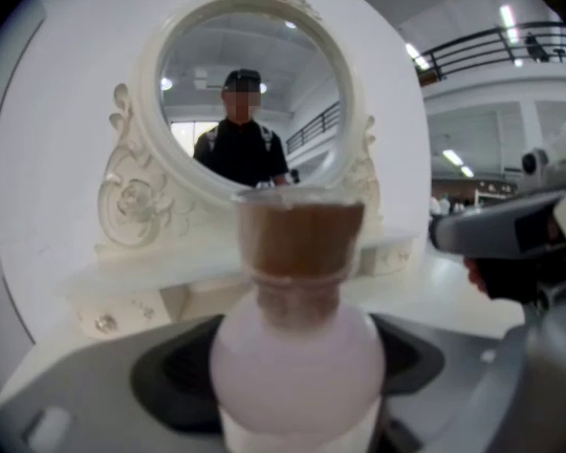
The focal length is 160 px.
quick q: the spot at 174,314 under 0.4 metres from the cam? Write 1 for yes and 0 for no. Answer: 1
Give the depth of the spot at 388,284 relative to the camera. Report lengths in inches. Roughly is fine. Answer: Approximately 11 inches.
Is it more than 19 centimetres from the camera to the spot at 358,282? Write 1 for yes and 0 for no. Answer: 1
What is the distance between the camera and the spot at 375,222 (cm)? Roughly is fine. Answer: Approximately 42 centimetres.
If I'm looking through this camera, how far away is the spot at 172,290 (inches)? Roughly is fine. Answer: Approximately 8 inches.
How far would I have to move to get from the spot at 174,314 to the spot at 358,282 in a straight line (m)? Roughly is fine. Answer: Approximately 0.33 metres.
